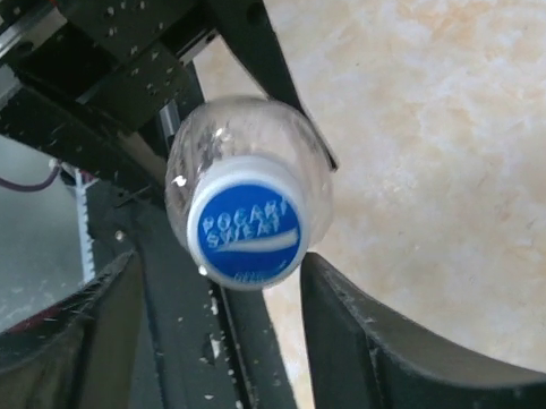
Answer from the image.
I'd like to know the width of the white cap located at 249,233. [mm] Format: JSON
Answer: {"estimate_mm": 28}
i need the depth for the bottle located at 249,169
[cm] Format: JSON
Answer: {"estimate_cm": 12}
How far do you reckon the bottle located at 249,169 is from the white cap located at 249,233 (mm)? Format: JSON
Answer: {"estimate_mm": 15}
